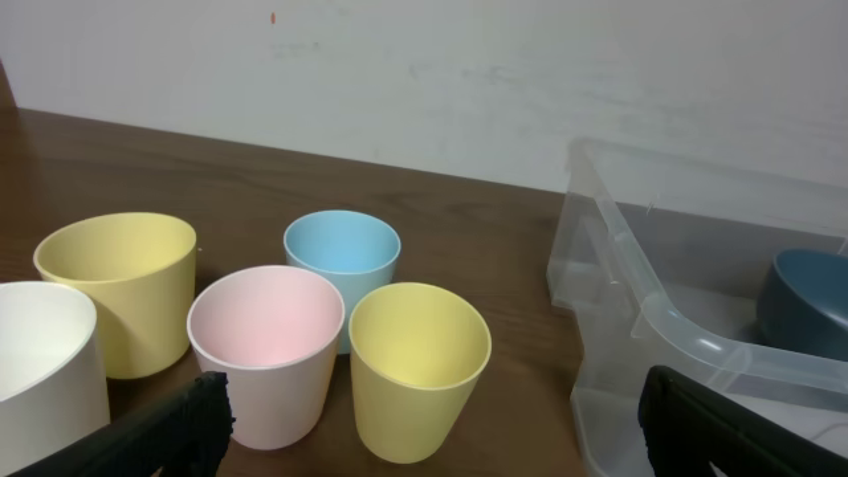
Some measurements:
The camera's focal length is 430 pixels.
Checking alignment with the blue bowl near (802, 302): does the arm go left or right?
For the blue bowl near (802, 302), it's right.
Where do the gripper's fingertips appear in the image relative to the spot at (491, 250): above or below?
The gripper's fingertips appear below the spot at (491, 250) in the image.
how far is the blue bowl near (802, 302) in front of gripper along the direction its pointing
Roughly 8in ahead of the tips.
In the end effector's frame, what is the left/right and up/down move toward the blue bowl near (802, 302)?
You'd move 12in to the right and 5in down.
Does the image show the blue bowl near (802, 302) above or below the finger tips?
The blue bowl near (802, 302) appears above the finger tips in the image.
